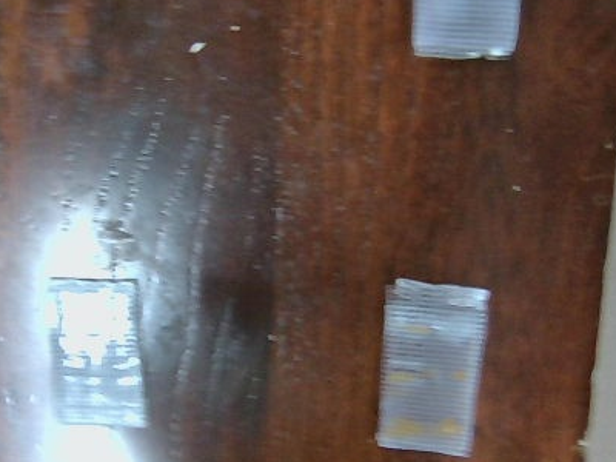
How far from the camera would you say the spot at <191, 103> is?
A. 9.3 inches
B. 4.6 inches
A.
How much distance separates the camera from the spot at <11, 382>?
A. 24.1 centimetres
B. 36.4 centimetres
A.
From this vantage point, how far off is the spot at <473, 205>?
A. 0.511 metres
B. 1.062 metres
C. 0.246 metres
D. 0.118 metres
C.
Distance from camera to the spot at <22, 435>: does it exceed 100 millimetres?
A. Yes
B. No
A.
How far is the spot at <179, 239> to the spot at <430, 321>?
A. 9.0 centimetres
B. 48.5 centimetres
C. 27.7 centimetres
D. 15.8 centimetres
A.
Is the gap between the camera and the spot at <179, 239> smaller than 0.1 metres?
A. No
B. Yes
A.
